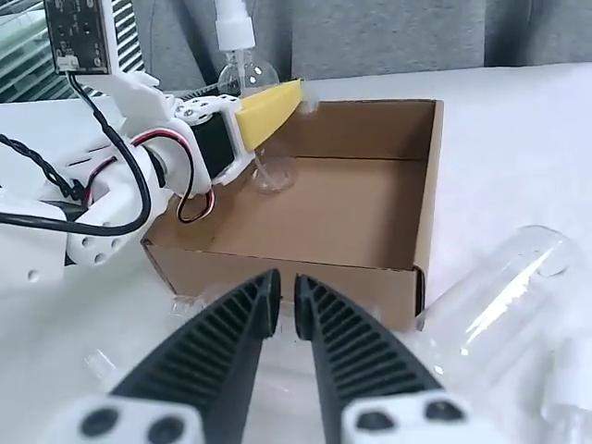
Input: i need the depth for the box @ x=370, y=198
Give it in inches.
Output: 12.9 inches.
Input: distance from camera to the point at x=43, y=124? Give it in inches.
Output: 19.3 inches, roughly.
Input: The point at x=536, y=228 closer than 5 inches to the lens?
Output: no
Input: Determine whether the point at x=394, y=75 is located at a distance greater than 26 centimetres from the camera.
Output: yes
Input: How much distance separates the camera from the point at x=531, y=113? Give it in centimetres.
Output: 37.6 centimetres or so.
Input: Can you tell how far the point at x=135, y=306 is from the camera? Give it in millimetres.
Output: I'd estimate 272 millimetres.
